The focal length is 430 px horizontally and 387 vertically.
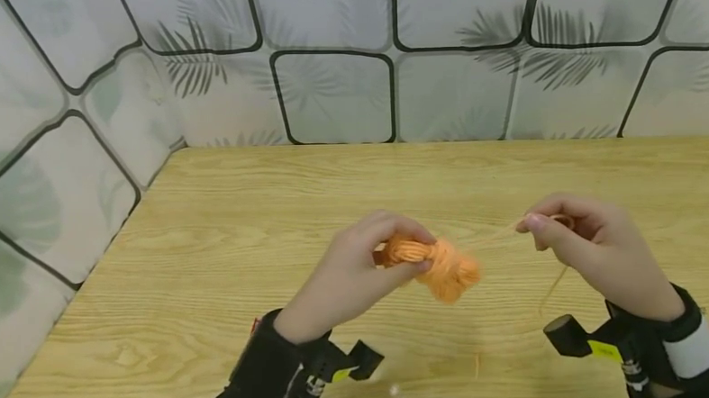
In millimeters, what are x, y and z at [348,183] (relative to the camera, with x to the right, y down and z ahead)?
(-9, -28, 684)

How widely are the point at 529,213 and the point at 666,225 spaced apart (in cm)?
40.4

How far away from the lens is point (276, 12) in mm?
613

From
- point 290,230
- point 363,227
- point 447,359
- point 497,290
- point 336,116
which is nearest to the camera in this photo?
point 363,227

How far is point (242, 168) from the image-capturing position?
2.448 ft

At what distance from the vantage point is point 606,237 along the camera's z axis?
281mm

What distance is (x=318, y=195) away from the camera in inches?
26.37

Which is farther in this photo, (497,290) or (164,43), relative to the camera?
(164,43)

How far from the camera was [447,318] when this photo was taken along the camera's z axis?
503 millimetres

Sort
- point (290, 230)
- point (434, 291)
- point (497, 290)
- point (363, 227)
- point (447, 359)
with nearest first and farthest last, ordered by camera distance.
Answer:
point (363, 227) < point (434, 291) < point (447, 359) < point (497, 290) < point (290, 230)

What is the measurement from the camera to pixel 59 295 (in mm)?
563

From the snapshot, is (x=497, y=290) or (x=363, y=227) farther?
(x=497, y=290)

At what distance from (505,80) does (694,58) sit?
289 mm

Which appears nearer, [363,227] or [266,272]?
[363,227]

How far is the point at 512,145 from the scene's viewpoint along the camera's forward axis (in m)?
0.718

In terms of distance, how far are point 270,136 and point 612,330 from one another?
24.32 inches

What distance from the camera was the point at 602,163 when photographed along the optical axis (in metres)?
0.669

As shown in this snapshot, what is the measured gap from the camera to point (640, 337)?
0.288 metres

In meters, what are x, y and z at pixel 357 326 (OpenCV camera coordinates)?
(0.005, 0.162, 0.513)

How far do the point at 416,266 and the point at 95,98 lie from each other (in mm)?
518

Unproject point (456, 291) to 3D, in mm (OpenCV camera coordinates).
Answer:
(90, 89, 378)

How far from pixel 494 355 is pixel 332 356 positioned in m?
0.218

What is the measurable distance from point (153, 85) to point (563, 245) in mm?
686
